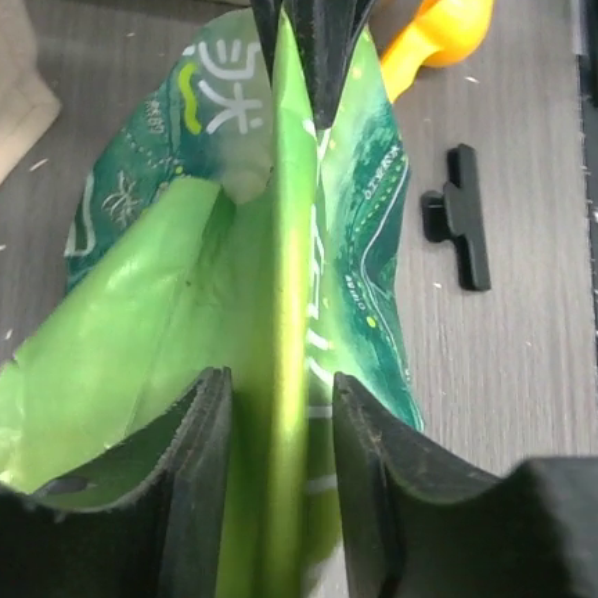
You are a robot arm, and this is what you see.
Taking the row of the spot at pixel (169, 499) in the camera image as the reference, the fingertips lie above it.
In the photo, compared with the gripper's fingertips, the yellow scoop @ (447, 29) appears higher.
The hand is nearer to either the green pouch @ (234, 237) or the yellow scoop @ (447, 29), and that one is the green pouch.
